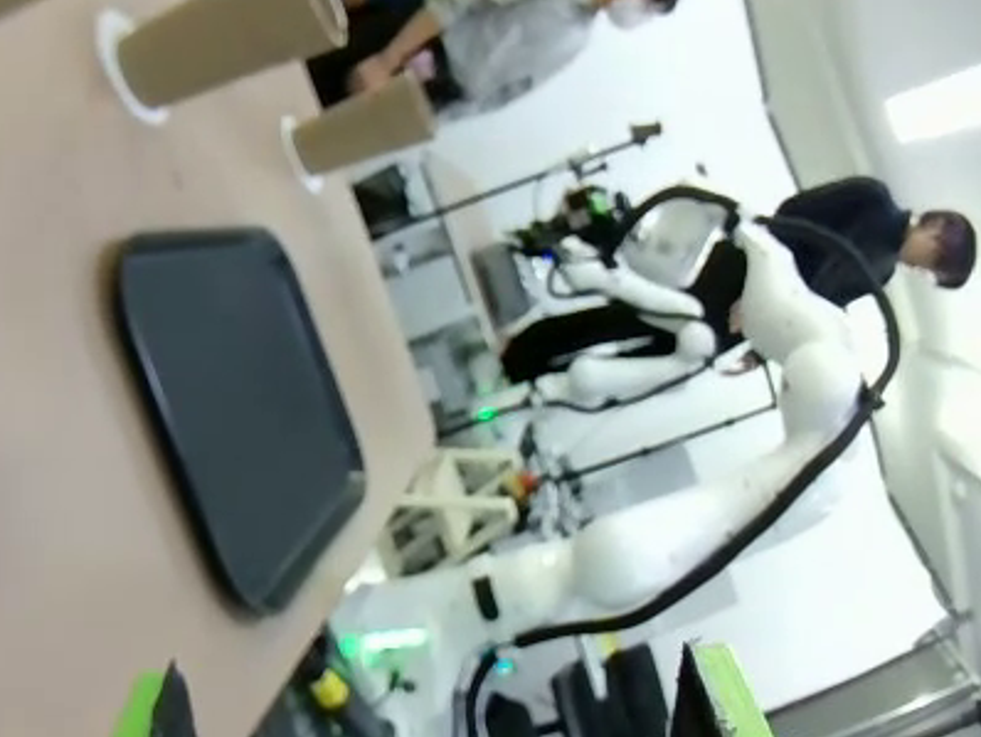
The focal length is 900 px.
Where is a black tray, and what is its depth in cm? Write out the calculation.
Pixel: (252, 425)
Endpoints: (180, 231), (308, 573)
Size in pixels = √((308 − 180)² + (573 − 231)²) = 365 px
True size ≈ 26.5 cm
Distance from the camera = focal length × true size / size in pixels = 900 × 26.5 / 365 = 65.3 cm
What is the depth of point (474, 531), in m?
2.269
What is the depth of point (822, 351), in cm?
101.5
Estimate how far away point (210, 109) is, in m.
0.801
